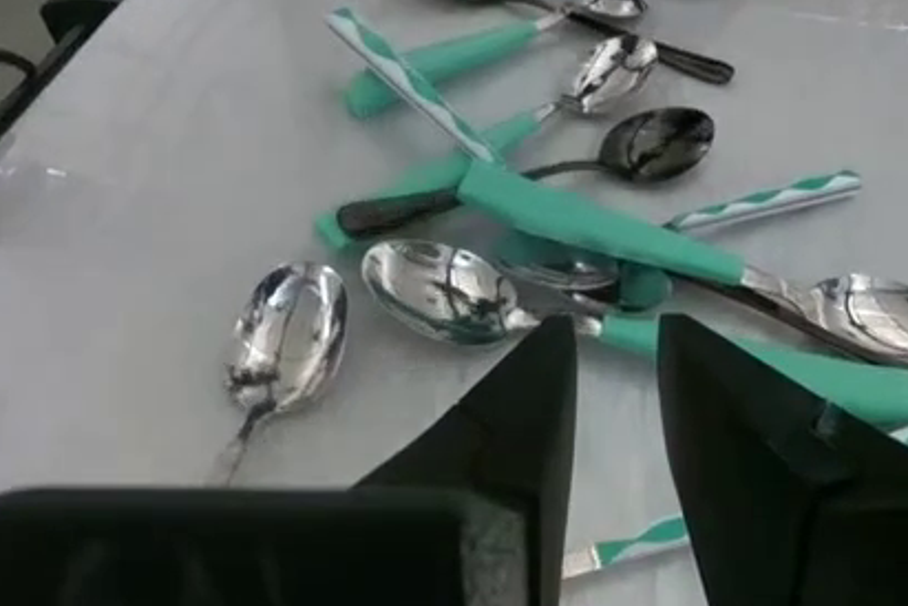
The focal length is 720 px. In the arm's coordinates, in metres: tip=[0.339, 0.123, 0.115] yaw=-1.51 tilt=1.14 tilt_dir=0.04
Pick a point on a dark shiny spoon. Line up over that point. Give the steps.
Dark shiny spoon: at (657, 144)
Where the gripper would land: (559, 595)
Error right in the picture ~ 0.043 m
Error up in the picture ~ 0.178 m
Picture right, in the arm's axes = (cos(yaw), sin(yaw)) = (cos(-1.51), sin(-1.51)) = (0.061, -0.998)
Picture up, in the arm's axes = (-sin(yaw), cos(yaw)) = (0.998, 0.061)
Move = error right * picture right + error up * picture up = 0.043 * (0.061, -0.998) + 0.178 * (0.998, 0.061) = (0.180, -0.032) m
Target = tip + move = (0.339, 0.123) + (0.180, -0.032) = (0.519, 0.091) m
Distance to move = sqrt(0.180**2 + (-0.032)**2) = 0.183 m
Lined up already (within 0.02 m)? 0.183 >= 0.02, so no
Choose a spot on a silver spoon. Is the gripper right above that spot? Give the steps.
Silver spoon: at (288, 350)
Where the gripper would land: (559, 595)
Error right in the picture ~ -0.085 m
Error up in the picture ~ 0.062 m
Picture right, in the arm's axes = (cos(yaw), sin(yaw)) = (cos(-1.51), sin(-1.51)) = (0.061, -0.998)
Picture up, in the arm's axes = (-sin(yaw), cos(yaw)) = (0.998, 0.061)
Move = error right * picture right + error up * picture up = -0.085 * (0.061, -0.998) + 0.062 * (0.998, 0.061) = (0.057, 0.089) m
Target = tip + move = (0.339, 0.123) + (0.057, 0.089) = (0.396, 0.212) m
Distance to move = sqrt(0.057**2 + 0.089**2) = 0.106 m
Lined up (within 0.02 m)? 0.106 >= 0.02, so no
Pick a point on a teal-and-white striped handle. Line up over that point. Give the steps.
Teal-and-white striped handle: at (347, 25)
Where the gripper would land: (559, 595)
Error right in the picture ~ -0.096 m
Error up in the picture ~ 0.222 m
Picture right, in the arm's axes = (cos(yaw), sin(yaw)) = (cos(-1.51), sin(-1.51)) = (0.061, -0.998)
Picture up, in the arm's axes = (-sin(yaw), cos(yaw)) = (0.998, 0.061)
Move = error right * picture right + error up * picture up = -0.096 * (0.061, -0.998) + 0.222 * (0.998, 0.061) = (0.216, 0.109) m
Target = tip + move = (0.339, 0.123) + (0.216, 0.109) = (0.555, 0.232) m
Distance to move = sqrt(0.216**2 + 0.109**2) = 0.242 m
Lined up already (within 0.02 m)? 0.242 >= 0.02, so no
